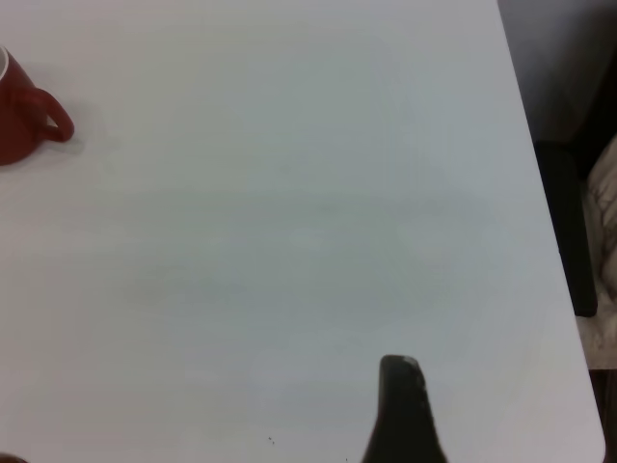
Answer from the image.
deeper object, the surface at <564, 137> vs the surface at <159, 27>	The surface at <564, 137>
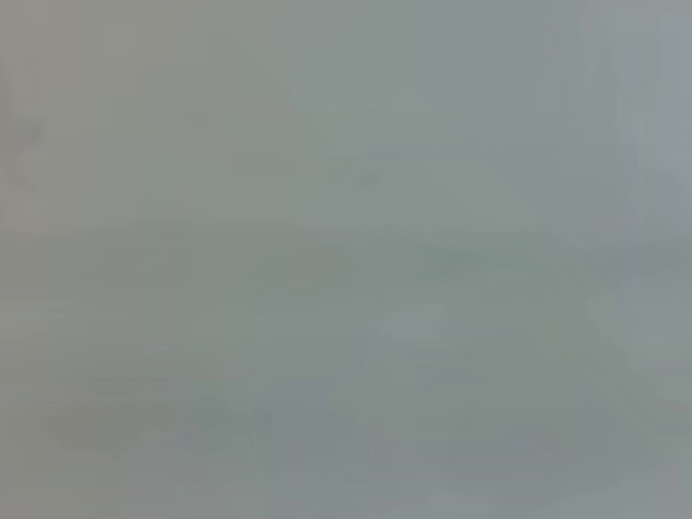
deeper object, the surface at <587, 35> vs the surface at <346, 331>	The surface at <587, 35>
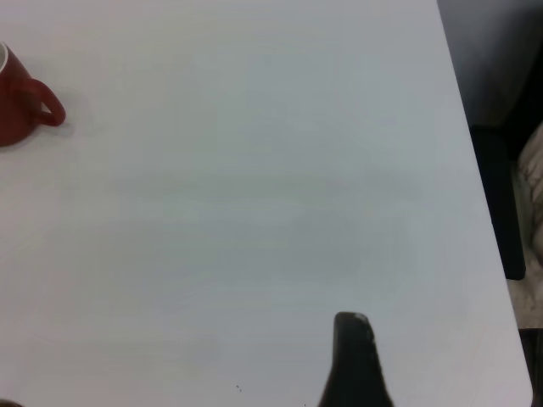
deeper object, the surface at <410, 94> vs the surface at <396, 316>	The surface at <410, 94>
